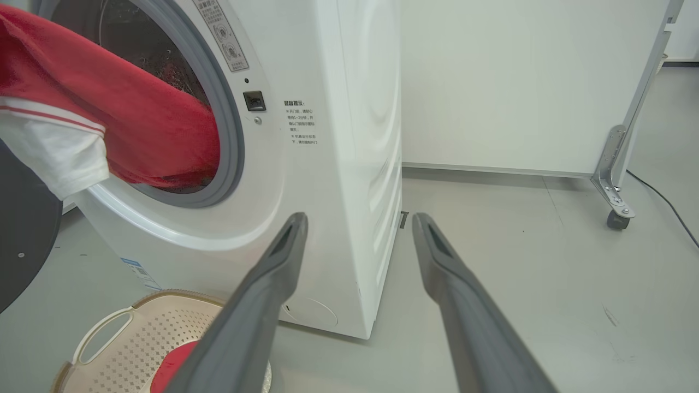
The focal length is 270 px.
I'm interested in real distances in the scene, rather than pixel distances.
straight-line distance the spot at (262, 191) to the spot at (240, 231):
10.9 centimeters
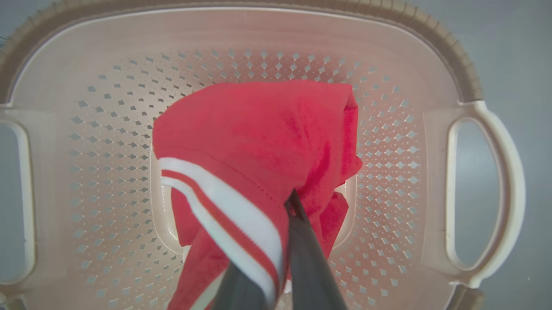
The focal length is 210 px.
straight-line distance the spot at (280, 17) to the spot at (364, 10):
5.9 centimeters
